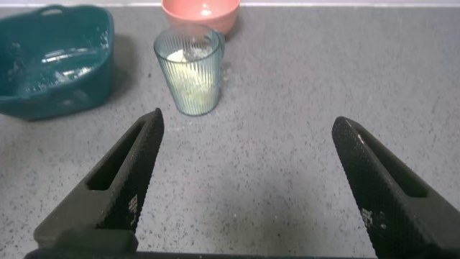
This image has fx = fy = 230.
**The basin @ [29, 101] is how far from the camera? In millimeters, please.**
Around 295 mm.

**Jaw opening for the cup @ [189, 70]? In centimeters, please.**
About 7.7 cm.

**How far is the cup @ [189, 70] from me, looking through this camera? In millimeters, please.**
About 289 mm.

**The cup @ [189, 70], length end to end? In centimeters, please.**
I'd say 12.7 cm.

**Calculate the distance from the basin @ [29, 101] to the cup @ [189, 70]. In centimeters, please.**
My estimate is 20.9 cm.

